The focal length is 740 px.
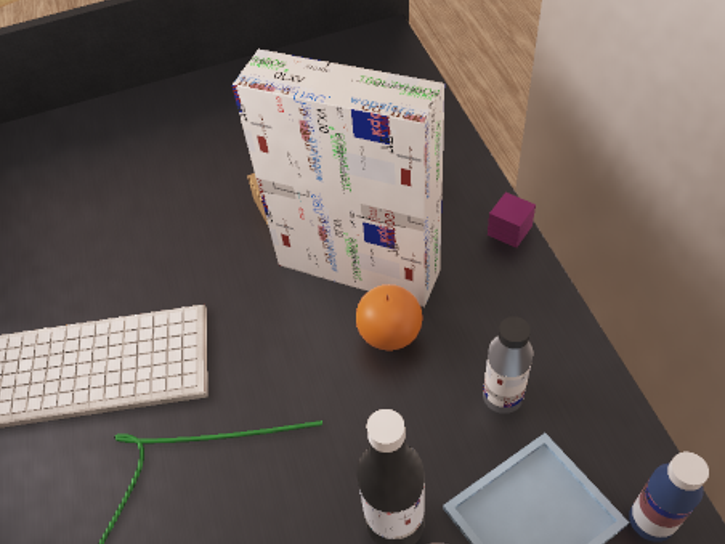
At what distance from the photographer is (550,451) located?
0.802 metres

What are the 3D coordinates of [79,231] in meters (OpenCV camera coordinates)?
(-0.410, -0.058, 1.051)

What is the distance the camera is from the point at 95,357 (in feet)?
2.949

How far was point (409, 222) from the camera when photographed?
810 millimetres

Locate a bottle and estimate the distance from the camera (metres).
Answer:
(507, 366), 0.758 metres

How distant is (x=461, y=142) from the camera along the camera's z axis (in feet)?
3.623

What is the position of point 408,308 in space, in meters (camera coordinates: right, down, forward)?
(0.052, 0.043, 0.852)

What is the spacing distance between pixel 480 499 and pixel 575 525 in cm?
9.6

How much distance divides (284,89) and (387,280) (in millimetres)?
284

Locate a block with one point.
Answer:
(510, 219)

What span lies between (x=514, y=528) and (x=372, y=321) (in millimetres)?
265

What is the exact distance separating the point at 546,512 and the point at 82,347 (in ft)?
1.899

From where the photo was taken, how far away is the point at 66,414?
86.1cm

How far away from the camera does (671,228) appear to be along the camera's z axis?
1.214m

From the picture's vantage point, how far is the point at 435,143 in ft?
2.471

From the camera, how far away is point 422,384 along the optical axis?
86.6 centimetres
